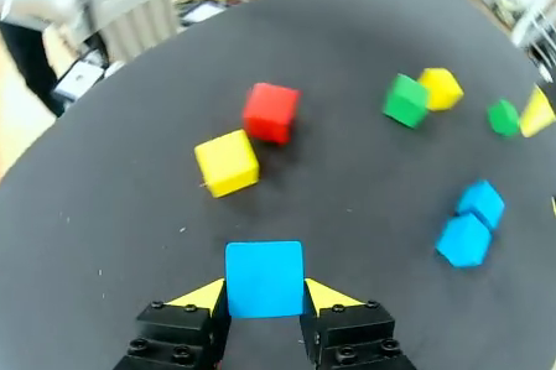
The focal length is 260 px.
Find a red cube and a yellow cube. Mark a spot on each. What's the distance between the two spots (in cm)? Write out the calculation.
Red cube: at (270, 109), depth: about 17.4 cm
Yellow cube: at (225, 159), depth: about 16.0 cm
Gap across the image: about 4.5 cm
Depth gap = 17.4 - 16.0 = 1.4 cm
Total distance = sqrt(gap across the image^2 + depth gap^2) = sqrt(4.5^2 + 1.4^2) = 4.7 cm
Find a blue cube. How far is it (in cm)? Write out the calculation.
Position in the image: (264, 271)
Edge pixels: (225, 279), (302, 279)
Span in pixels = 302 - 225 = 77 px
Actual span: about 2.9 cm
Distance = focal length * actual span / span in pixels = 260 * 2.9 / 77 = 9.8 cm
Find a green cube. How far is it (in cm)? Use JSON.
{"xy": [408, 97], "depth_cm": 18.6}
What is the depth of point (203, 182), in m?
0.188
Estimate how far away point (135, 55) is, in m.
0.467
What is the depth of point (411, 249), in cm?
17.6
